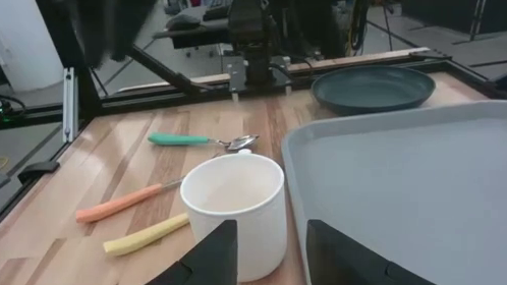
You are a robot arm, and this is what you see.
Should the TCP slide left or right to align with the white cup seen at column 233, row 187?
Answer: Pretty sure it's left.
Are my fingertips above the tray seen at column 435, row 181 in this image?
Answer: No.
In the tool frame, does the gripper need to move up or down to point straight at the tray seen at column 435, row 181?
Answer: For pointing at the tray seen at column 435, row 181, the required vertical shift in the gripper's own frame is down.
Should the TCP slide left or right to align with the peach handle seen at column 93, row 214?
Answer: Pretty sure it's left.
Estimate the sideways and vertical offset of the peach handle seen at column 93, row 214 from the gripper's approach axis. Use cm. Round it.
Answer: It's 19cm left and 13cm down in the gripper's frame.
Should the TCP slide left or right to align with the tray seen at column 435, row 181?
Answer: Pretty sure it's right.
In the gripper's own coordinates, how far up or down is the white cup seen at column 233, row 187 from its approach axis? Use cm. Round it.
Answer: The up/down move of the end effector in its own frame that lines it up with the white cup seen at column 233, row 187 is 7cm down.
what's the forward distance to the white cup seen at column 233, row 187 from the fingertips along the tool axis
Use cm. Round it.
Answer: About 19cm along the axis.
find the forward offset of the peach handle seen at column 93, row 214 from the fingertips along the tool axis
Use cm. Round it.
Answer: The peach handle seen at column 93, row 214 is 26cm ahead.
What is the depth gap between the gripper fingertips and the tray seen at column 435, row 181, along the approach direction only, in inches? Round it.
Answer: It's 10in.
